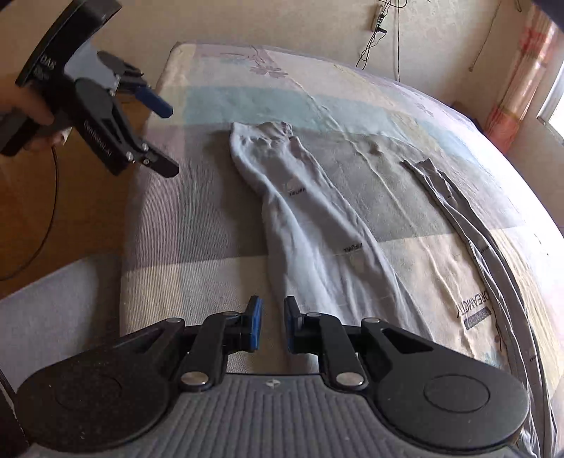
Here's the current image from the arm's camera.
Q: How far away does the point at (220, 121) sit from the point where this was shot?
[A] 18.2 centimetres [B] 36.6 centimetres [C] 25.8 centimetres [D] 12.8 centimetres
A: [B]
Q: camera distance: the point at (467, 73) less than the point at (163, 345)?
[A] No [B] Yes
A: [A]
Q: Please report how much more distance separates the camera from the point at (483, 218) than from the point at (180, 218).
[A] 25.2 centimetres [B] 8.8 centimetres [C] 5.2 centimetres [D] 14.9 centimetres
A: [D]
Q: Any idea how far the point at (220, 121) is from the point at (180, 218)?
[A] 13.7 centimetres [B] 30.7 centimetres [C] 9.2 centimetres [D] 20.5 centimetres
A: [D]
Q: How far off is the point at (400, 116) from whoever took this picture?
[A] 59.0 centimetres [B] 29.9 centimetres [C] 116.5 centimetres [D] 230.0 centimetres
A: [A]
